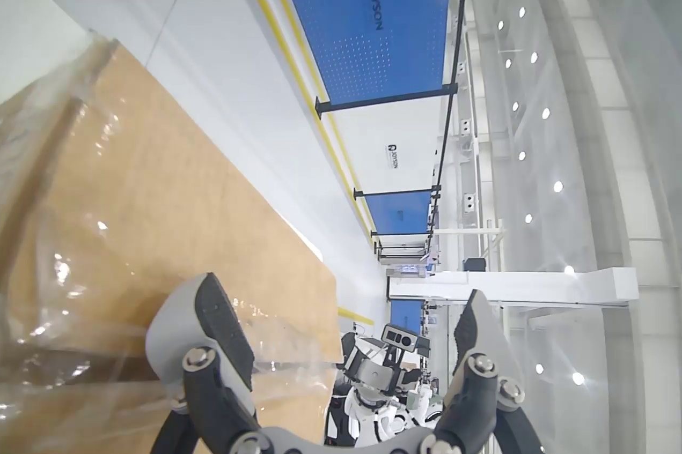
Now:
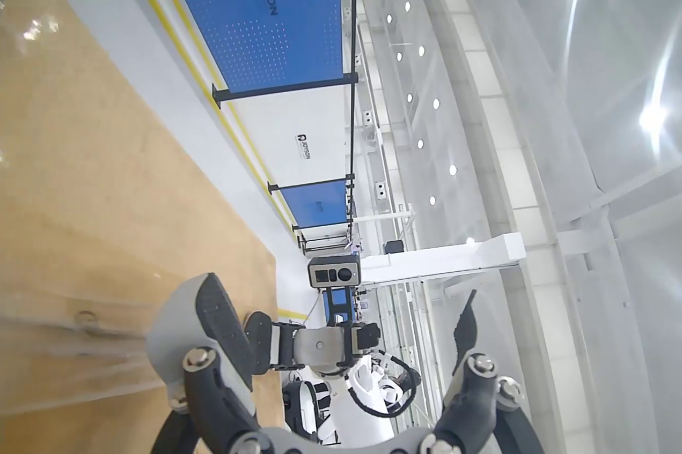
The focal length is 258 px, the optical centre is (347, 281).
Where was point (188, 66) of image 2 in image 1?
[297, 81]
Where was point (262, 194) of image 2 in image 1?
[347, 200]
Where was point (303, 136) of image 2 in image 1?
[394, 147]
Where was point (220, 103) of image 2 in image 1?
[321, 114]
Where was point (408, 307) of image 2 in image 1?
hidden
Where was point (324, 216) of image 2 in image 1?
[403, 225]
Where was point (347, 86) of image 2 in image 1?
[445, 97]
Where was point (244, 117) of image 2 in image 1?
[341, 127]
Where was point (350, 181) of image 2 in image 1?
[435, 192]
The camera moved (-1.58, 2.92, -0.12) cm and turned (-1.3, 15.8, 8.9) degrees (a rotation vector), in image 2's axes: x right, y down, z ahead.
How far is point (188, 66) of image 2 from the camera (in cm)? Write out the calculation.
Same point in image 1: (297, 81)
Lens distortion: too large to triangulate
Depth by eye ≈ 160.6 cm
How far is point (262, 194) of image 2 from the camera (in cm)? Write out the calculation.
Same point in image 1: (347, 200)
Lens distortion: small
Without the rotation = (347, 200) rotated by (1.3, -15.8, -8.9) degrees = (260, 196)
Parallax in x = 260 - 262 = -2 px, too small to triangulate
Depth by eye ≈ 312.7 cm
